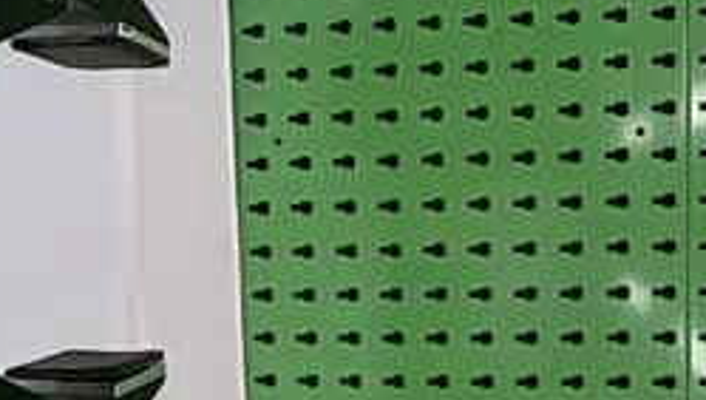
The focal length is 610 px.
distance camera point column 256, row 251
722 millimeters.
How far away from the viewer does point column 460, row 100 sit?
663 millimeters.
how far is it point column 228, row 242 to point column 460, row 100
298 millimeters.
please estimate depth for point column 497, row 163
657 millimeters.
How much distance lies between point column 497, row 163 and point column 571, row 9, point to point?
182 millimeters.
